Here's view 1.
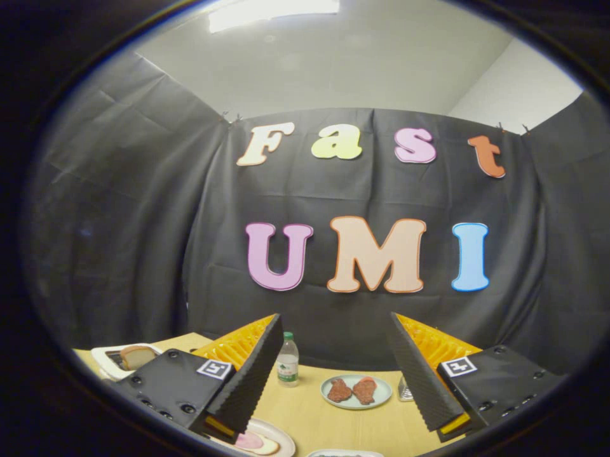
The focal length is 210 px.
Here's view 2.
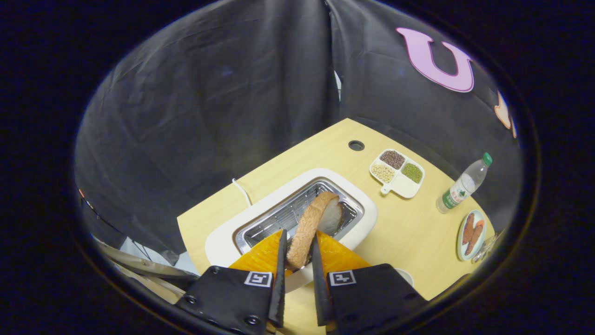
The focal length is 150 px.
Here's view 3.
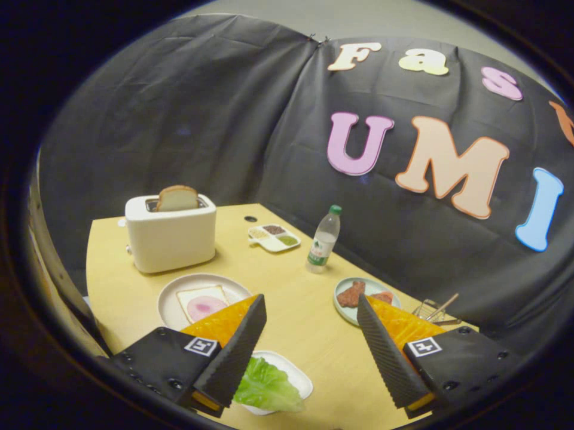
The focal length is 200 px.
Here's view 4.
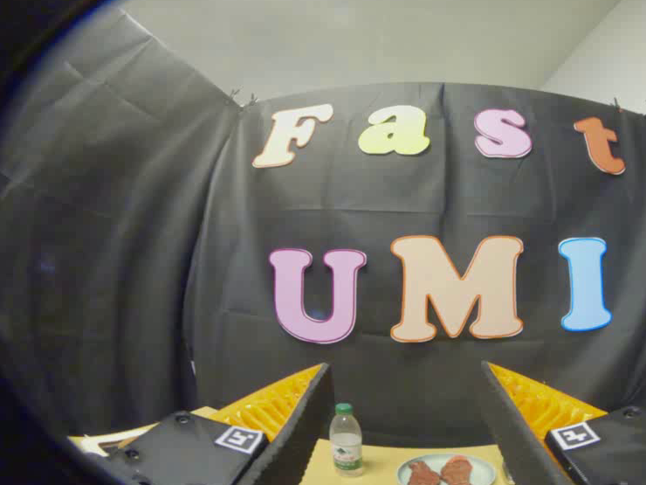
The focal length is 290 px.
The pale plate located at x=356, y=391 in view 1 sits 39.3 centimetres from the camera.
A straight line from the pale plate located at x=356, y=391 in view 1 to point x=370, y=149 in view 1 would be 102.6 centimetres long.
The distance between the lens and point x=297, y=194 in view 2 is 18.1 centimetres.
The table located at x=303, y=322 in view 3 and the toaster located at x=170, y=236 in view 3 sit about 35.5 centimetres from each other.
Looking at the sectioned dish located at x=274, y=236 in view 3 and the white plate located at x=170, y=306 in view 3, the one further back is the sectioned dish.
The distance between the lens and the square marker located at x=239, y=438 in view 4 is 6.8 centimetres.
